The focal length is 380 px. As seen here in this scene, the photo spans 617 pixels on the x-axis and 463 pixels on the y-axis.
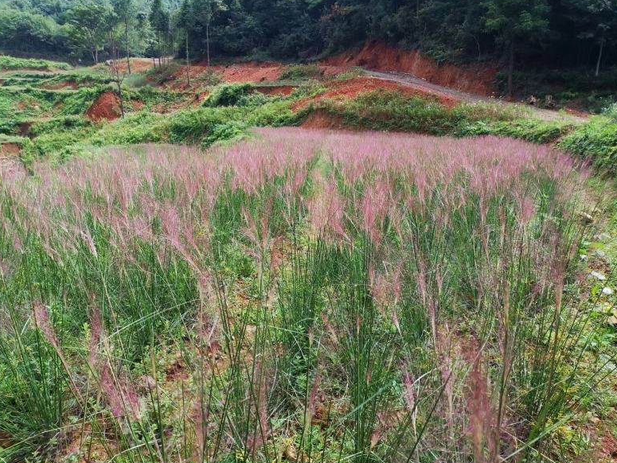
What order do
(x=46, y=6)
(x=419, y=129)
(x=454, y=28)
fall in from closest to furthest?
(x=419, y=129) → (x=454, y=28) → (x=46, y=6)

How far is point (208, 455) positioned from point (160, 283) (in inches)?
50.9

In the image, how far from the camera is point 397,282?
4.36 ft

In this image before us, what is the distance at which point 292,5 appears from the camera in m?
37.5

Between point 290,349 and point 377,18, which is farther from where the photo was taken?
point 377,18

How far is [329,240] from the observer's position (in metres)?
2.14

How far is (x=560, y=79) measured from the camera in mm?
19231

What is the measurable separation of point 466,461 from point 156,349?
142cm

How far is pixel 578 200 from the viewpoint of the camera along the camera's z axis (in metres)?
3.72

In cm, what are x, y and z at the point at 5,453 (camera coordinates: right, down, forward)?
(-111, 81, 139)

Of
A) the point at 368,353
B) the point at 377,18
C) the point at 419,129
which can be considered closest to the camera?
the point at 368,353

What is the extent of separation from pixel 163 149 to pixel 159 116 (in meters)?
18.2

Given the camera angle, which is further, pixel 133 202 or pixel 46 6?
pixel 46 6

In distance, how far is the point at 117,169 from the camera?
387cm

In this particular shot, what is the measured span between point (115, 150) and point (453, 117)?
10.5 metres

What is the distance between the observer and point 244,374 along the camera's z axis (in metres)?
1.63

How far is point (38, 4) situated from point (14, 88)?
6641 centimetres

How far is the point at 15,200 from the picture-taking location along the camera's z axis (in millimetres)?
2895

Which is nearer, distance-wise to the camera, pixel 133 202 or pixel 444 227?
pixel 444 227

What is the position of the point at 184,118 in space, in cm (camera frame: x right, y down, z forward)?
(-551, -500, 1681)

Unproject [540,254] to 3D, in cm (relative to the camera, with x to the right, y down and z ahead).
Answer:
(138, 14, 226)

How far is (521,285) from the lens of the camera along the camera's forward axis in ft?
6.38

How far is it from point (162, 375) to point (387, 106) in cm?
1482
